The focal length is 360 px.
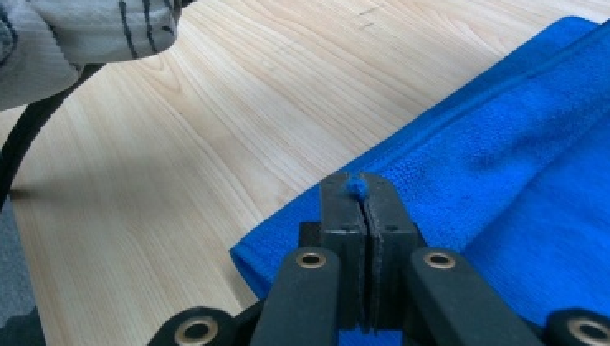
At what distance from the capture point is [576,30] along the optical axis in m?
0.271

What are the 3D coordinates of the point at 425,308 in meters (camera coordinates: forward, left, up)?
(0.060, -0.021, -0.023)

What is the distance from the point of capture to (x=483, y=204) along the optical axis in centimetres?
16.3

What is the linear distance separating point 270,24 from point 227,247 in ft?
0.773

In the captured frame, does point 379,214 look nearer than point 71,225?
Yes

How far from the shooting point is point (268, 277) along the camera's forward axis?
0.538 ft

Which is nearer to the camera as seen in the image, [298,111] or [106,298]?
[106,298]

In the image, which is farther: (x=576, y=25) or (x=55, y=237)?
(x=576, y=25)

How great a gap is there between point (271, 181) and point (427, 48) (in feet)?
0.585

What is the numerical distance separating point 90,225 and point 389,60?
0.239 metres

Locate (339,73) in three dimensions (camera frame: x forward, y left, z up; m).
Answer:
(0.283, -0.028, 0.078)

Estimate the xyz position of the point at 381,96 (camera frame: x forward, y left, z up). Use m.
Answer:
(0.259, -0.055, 0.055)

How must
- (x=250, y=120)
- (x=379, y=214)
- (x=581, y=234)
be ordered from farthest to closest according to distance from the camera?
1. (x=250, y=120)
2. (x=581, y=234)
3. (x=379, y=214)

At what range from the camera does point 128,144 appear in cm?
25.3

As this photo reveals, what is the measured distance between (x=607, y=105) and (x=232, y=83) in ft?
0.830

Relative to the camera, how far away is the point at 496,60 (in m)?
0.274

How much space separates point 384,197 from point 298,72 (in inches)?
8.57

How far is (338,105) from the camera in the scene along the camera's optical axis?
257mm

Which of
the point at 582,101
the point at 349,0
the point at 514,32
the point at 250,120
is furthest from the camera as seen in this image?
the point at 349,0

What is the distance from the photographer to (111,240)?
0.665 feet

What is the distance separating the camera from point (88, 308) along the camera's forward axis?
178 millimetres

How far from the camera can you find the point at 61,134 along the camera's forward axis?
0.877 ft

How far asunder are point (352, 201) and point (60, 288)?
17.5cm
